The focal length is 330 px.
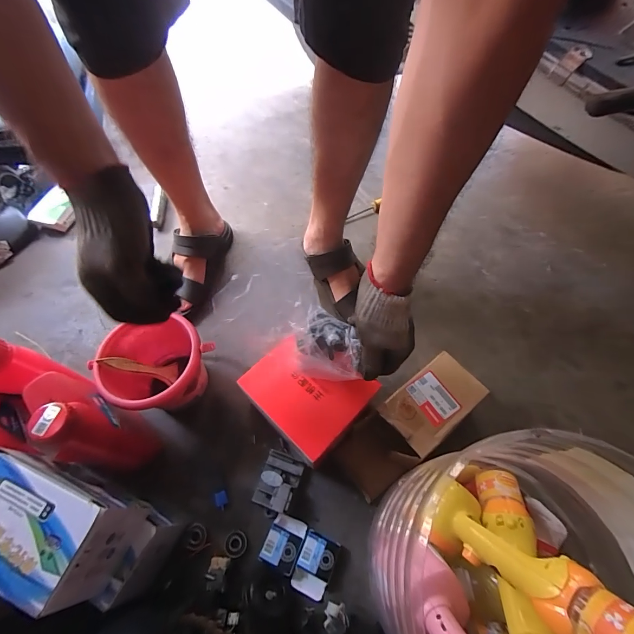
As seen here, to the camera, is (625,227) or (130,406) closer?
(130,406)

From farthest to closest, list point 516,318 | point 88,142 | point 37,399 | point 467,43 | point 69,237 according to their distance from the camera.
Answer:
point 69,237, point 516,318, point 37,399, point 88,142, point 467,43

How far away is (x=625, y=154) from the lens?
0.53 meters

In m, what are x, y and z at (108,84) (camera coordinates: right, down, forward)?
(-0.250, -0.279, 0.399)

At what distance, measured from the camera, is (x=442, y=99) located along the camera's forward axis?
0.23 metres

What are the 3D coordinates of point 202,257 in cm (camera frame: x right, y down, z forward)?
(-23.2, -12.1, 67.8)

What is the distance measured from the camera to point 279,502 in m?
0.48

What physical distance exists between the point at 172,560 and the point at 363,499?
278mm

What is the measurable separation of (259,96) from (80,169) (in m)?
0.95

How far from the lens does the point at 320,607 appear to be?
43.7 centimetres

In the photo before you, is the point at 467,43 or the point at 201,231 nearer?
the point at 467,43

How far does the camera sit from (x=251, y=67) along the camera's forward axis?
1023mm

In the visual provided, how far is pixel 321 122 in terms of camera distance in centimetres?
46.6

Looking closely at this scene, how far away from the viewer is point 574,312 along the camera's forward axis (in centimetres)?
66.2

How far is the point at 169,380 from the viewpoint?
546 mm

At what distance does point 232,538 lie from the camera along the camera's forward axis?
1.553ft

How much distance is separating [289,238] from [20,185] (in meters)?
0.71

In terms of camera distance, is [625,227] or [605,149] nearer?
[605,149]

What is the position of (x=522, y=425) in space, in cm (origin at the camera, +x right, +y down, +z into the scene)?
(33.8, 17.9, 54.9)

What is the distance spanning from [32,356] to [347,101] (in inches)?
20.53

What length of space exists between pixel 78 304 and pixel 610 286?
43.82 inches

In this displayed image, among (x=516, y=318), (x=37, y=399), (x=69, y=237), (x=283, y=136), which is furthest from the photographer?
(x=283, y=136)

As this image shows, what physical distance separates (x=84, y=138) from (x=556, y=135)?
2.309 ft
